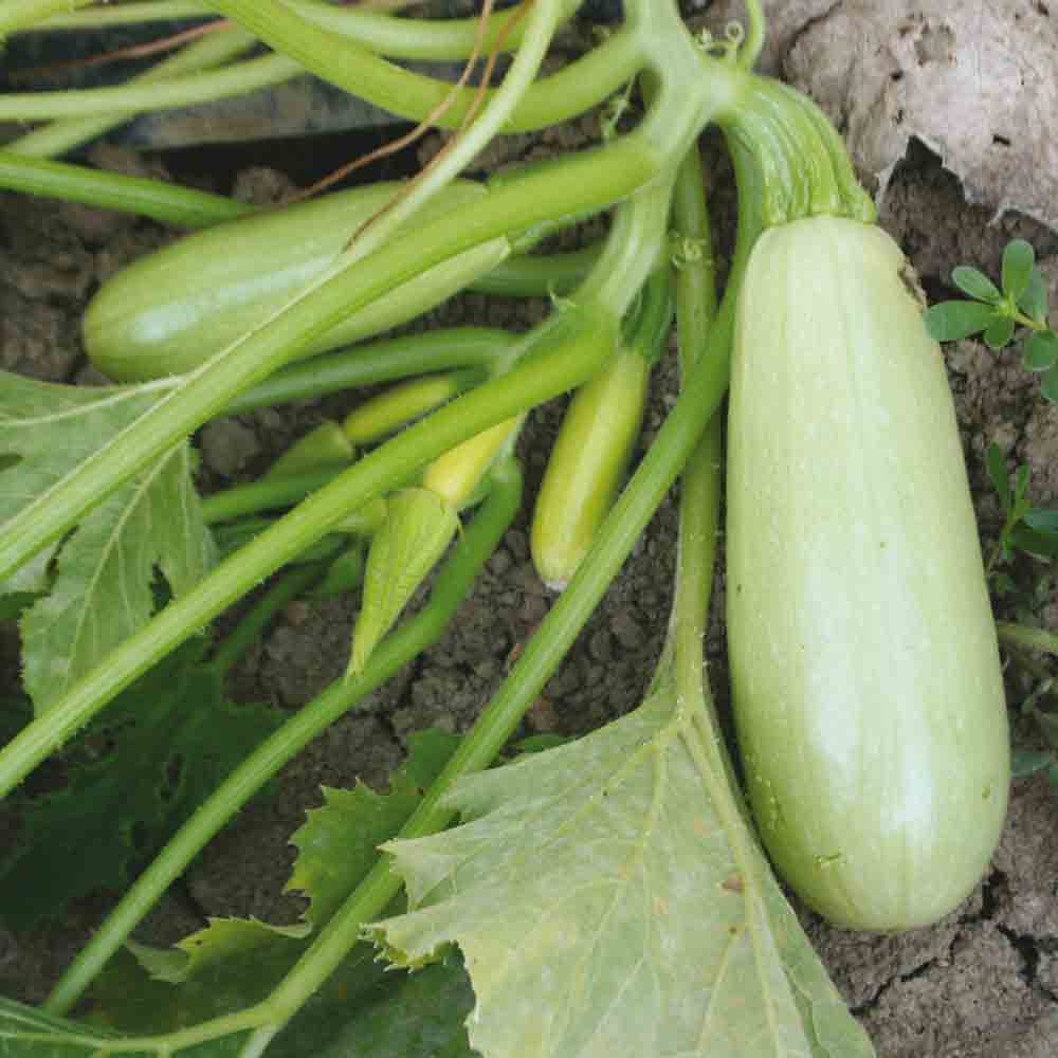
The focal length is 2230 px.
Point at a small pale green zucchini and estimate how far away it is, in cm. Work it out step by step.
Location: (859, 587)
Opposite edges: (817, 217), (891, 926)
Size in the image = √((891 − 817)² + (926 − 217)²) = 713 px
True size ≈ 19.9 cm
Distance from the camera = focal length × true size ÷ size in the image = 2230 × 19.9 ÷ 713 = 62.2 cm
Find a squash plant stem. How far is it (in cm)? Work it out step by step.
Location: (297, 734)
Opposite edges: (43, 1005), (517, 468)
Size in the image = √((517 − 43)² + (1005 − 468)²) = 716 px
True size ≈ 21.3 cm
Distance from the camera = focal length × true size ÷ size in the image = 2230 × 21.3 ÷ 716 = 66.3 cm
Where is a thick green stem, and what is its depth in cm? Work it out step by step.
Location: (531, 657)
Opposite edges: (283, 1017), (727, 318)
Size in the image = √((727 − 283)² + (1017 − 318)²) = 828 px
True size ≈ 23.9 cm
Distance from the camera = focal length × true size ÷ size in the image = 2230 × 23.9 ÷ 828 = 64.4 cm
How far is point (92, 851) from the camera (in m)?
0.722
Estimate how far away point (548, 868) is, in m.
0.572
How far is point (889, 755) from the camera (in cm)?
61.4
